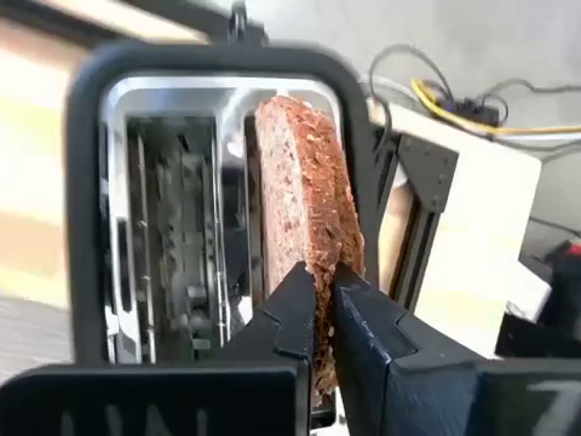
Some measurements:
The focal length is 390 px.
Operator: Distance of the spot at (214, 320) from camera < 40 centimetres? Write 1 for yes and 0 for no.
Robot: 1
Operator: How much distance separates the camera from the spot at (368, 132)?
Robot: 18.3 centimetres
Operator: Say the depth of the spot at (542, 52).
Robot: 149.8 centimetres
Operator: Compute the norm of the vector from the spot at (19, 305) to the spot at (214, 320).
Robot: 23.3 centimetres
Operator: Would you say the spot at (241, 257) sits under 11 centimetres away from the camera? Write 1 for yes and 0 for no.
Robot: 0
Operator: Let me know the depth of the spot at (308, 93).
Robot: 17.4 centimetres
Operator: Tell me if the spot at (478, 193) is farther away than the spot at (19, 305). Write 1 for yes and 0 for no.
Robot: 1
